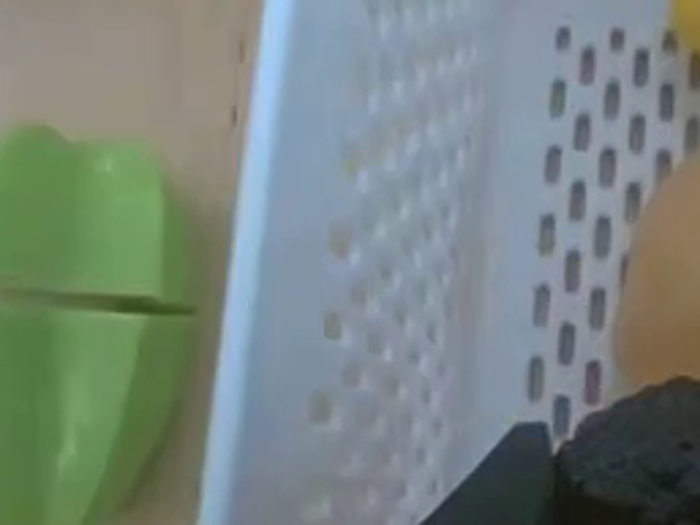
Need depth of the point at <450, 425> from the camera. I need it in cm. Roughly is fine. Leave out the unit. 17
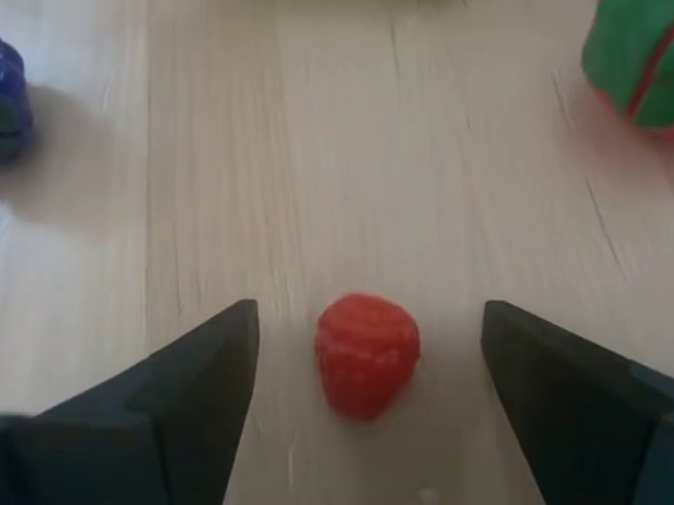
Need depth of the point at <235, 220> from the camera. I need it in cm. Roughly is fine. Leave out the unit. 13
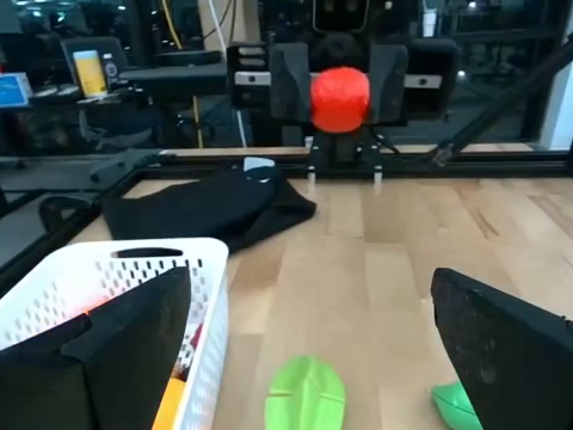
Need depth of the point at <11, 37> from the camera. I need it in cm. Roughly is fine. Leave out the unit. 330
